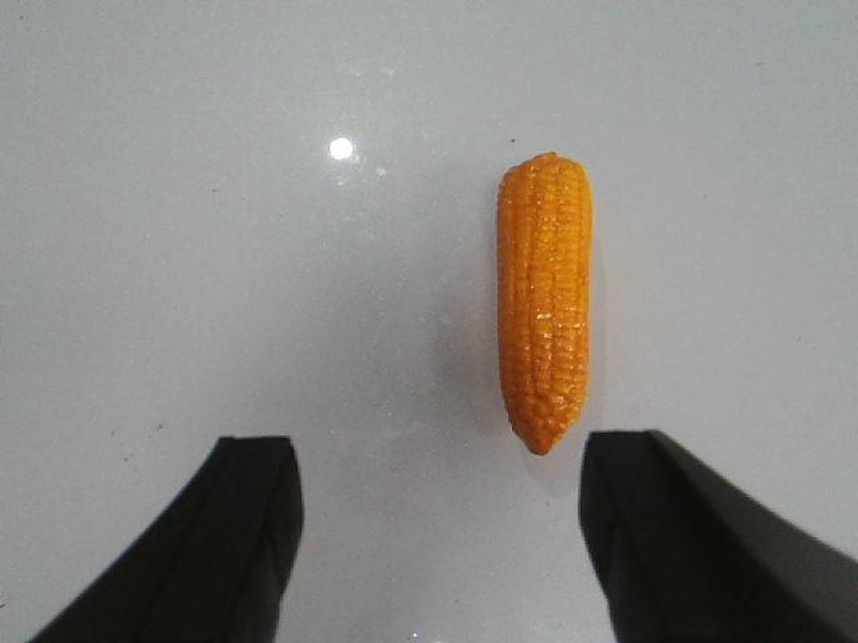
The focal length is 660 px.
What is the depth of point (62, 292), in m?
0.347
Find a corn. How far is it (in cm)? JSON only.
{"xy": [543, 200], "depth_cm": 29.3}
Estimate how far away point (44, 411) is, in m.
0.330
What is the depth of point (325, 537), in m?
0.303
